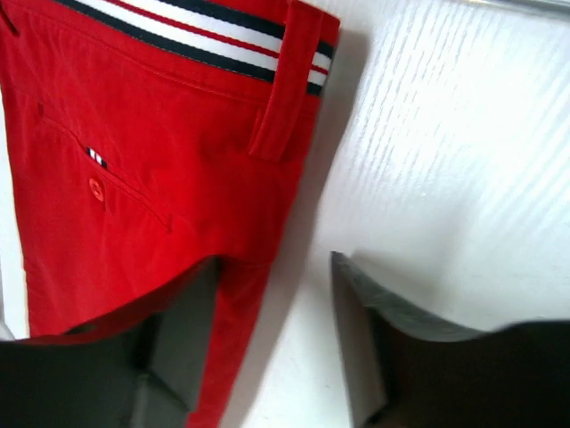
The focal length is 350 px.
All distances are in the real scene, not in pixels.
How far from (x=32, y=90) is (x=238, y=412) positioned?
0.24 metres

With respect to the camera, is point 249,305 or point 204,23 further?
point 249,305

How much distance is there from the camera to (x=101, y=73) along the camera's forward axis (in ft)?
0.52

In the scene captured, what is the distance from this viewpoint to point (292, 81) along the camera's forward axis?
11.7cm

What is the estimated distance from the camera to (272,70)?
0.12m

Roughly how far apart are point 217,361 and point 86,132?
0.454 feet

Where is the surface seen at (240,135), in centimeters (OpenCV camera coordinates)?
(-1.7, -3.0, 12.9)

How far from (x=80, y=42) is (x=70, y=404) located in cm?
16.1

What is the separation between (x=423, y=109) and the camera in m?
0.13

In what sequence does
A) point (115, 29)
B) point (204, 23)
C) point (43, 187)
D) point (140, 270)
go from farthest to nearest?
point (43, 187)
point (140, 270)
point (115, 29)
point (204, 23)

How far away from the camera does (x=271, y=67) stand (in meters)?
0.12

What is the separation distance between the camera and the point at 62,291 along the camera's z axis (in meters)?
0.29

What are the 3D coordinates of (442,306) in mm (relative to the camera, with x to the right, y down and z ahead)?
(61, 35, 138)

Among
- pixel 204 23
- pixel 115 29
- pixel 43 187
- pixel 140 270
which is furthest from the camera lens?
pixel 43 187

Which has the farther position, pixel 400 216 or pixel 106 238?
pixel 106 238

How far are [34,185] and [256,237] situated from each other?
0.22 m

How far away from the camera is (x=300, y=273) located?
17.5 cm

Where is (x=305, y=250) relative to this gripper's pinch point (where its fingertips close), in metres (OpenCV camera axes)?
(0.014, -0.003, 0.022)

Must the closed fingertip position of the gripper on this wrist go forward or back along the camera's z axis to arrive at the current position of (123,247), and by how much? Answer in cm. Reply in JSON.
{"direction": "forward", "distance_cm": 4.7}

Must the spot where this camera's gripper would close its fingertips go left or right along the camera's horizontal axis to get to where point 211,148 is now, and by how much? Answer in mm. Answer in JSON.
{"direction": "left", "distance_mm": 23}

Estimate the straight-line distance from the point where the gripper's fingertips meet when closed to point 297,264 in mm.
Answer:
29

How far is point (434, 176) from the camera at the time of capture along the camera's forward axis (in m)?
0.13

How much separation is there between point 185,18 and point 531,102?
0.12 metres

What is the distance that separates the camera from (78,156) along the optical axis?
202 millimetres

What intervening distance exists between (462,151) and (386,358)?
8.7 cm

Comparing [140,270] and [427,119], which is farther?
[140,270]

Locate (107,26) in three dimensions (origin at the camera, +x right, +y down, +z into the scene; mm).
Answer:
(-73, -78, 142)
